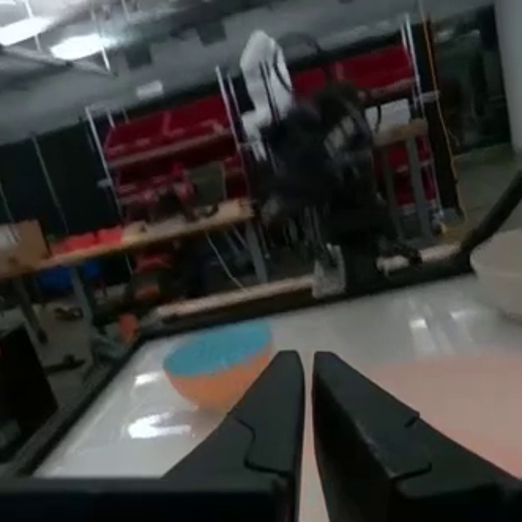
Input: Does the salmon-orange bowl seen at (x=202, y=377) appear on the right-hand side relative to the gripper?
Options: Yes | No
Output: No
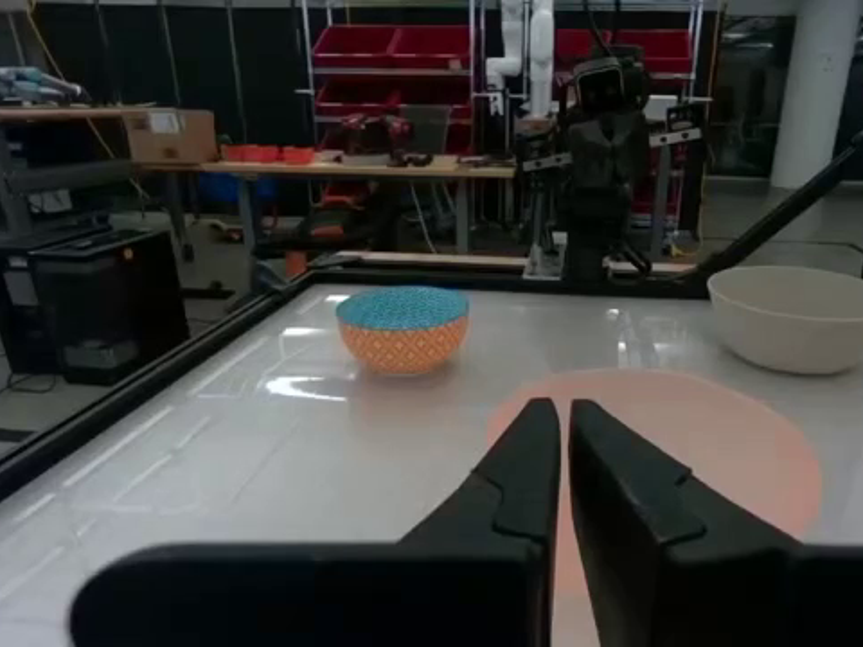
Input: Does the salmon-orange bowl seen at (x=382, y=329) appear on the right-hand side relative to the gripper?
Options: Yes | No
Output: No
